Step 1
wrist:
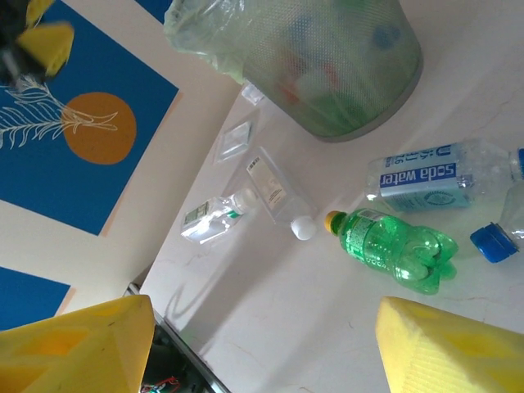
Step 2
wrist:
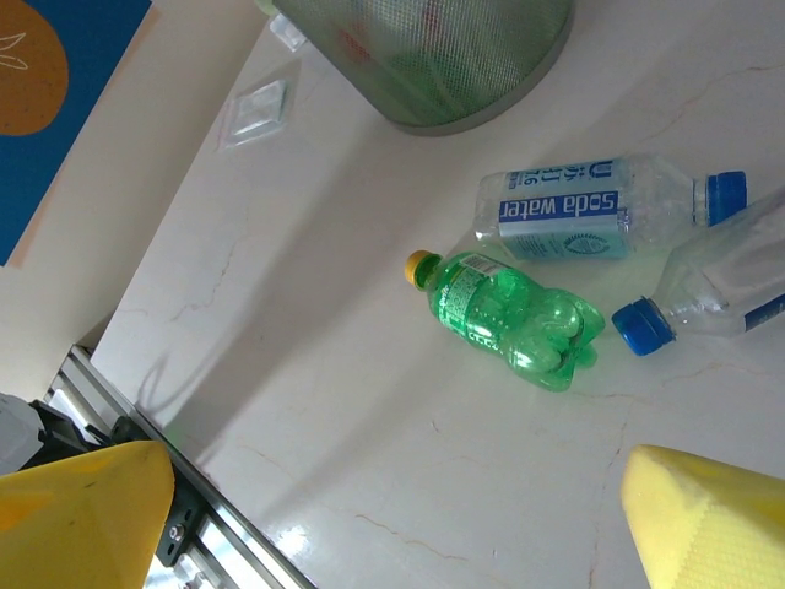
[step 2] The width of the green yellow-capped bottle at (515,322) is 5.7 cm.
